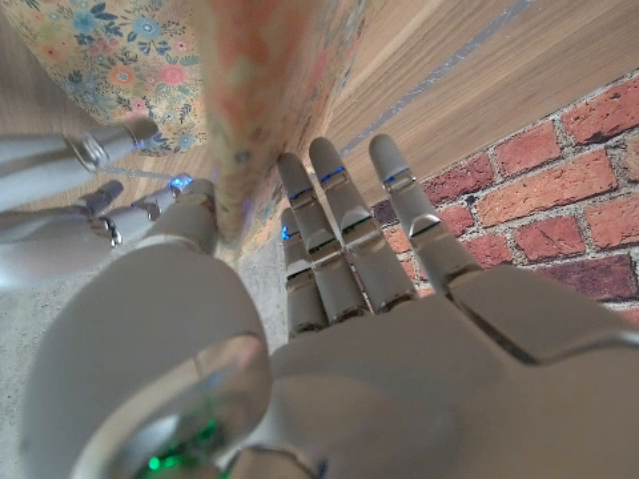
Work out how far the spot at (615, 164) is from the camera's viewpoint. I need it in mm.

It's 421 mm away.

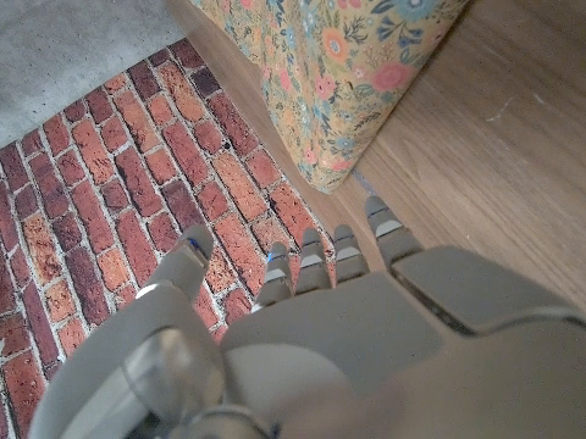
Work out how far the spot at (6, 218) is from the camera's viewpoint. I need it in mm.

It's 619 mm away.

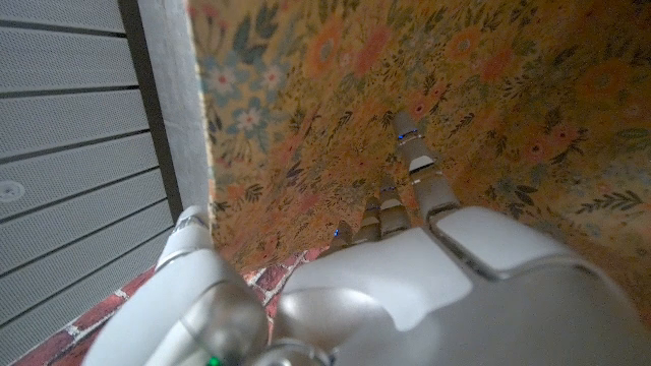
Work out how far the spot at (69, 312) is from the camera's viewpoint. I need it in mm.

It's 1085 mm away.

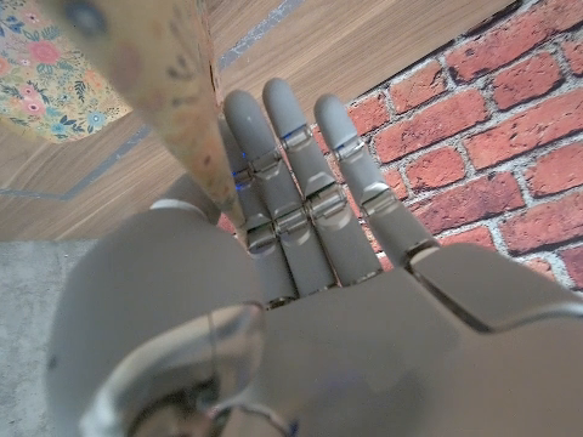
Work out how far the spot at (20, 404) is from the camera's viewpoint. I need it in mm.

It's 499 mm away.

